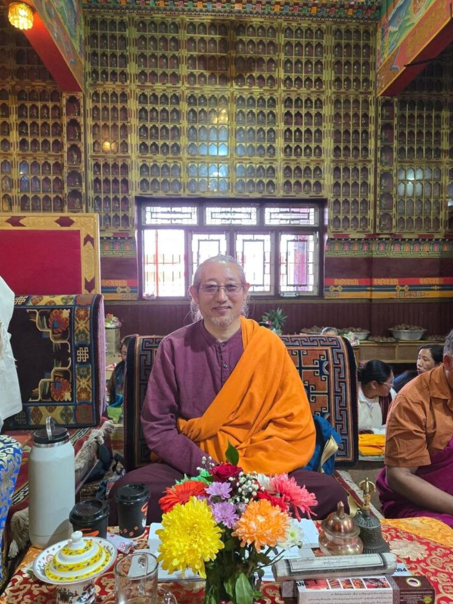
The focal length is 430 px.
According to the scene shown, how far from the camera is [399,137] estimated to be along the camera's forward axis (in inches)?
223

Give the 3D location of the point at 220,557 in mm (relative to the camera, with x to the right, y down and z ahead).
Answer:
(-12, 471, 788)

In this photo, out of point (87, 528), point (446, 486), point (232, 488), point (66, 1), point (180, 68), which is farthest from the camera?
point (180, 68)

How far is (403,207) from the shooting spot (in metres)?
5.74

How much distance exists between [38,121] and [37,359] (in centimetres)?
416

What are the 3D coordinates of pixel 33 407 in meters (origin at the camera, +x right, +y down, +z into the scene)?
(-1.00, 0.54, 2.19)

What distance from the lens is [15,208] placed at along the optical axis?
528 cm

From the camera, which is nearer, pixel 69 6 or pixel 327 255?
pixel 69 6

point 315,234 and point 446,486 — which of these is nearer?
point 446,486

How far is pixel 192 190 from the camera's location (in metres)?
5.56

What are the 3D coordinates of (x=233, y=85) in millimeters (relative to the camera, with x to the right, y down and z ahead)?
(91, -2793, 5474)

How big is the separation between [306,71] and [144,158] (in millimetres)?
2405

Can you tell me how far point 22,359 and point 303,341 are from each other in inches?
56.8

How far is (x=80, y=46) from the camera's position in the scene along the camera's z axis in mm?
5070

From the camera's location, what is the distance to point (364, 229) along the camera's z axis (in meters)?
5.73

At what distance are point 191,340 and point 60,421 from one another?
0.92 meters

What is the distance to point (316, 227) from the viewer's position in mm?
5828

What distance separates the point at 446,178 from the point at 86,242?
5.14m

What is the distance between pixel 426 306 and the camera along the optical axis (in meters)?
5.85

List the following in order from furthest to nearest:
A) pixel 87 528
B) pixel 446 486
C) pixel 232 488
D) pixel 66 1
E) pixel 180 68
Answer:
pixel 180 68 > pixel 66 1 > pixel 446 486 > pixel 87 528 > pixel 232 488

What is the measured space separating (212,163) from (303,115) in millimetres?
1336

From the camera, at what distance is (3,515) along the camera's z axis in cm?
140

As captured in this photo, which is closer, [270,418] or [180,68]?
[270,418]
